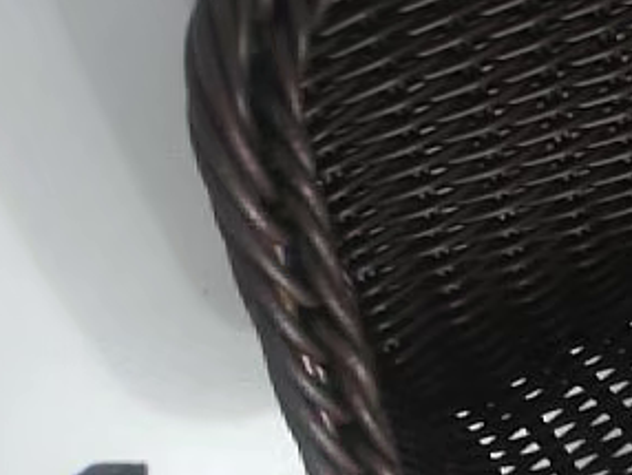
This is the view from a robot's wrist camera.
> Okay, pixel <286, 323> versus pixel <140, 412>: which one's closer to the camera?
Pixel <286, 323>.
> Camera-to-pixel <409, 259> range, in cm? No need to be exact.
29 centimetres.
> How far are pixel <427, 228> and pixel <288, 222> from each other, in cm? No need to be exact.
13 centimetres.
